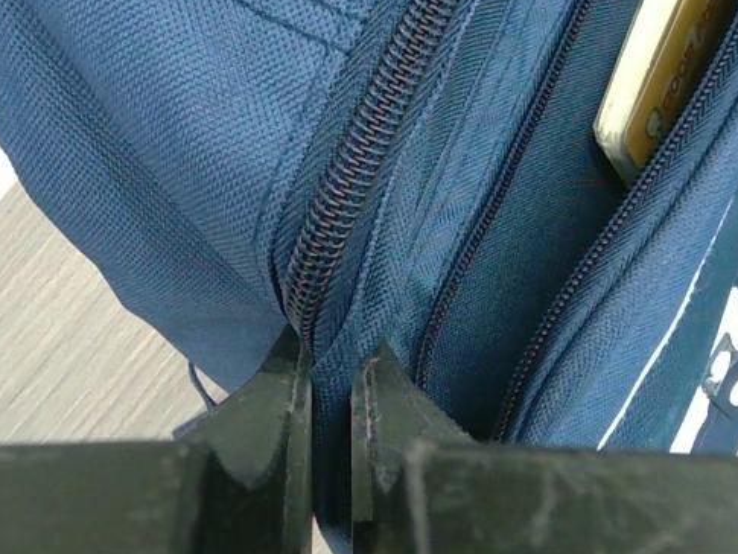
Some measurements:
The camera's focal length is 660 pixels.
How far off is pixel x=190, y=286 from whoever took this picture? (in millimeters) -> Approx. 134 mm.
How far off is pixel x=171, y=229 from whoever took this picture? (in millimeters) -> Approx. 126 mm.
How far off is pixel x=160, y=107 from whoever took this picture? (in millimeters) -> Approx. 107 mm.
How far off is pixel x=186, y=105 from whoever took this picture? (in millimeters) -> Approx. 106 mm.
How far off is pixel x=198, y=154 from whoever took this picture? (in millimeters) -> Approx. 108 mm.
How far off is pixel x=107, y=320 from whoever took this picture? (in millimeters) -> Approx. 556 mm.
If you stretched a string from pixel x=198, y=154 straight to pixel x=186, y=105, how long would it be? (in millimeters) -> Approx. 8 mm.
